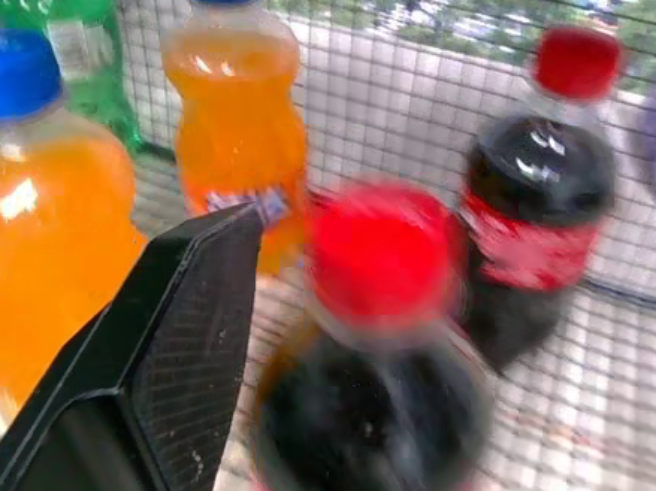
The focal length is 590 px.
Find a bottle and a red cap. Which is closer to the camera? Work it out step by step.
Bottle: at (29, 184), depth ≈ 14.9 cm
Red cap: at (580, 60), depth ≈ 21.5 cm
Comparison: 14.9 < 21.5
Closer: bottle
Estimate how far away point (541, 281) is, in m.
0.243
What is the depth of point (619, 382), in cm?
27.5
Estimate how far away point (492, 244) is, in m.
0.225
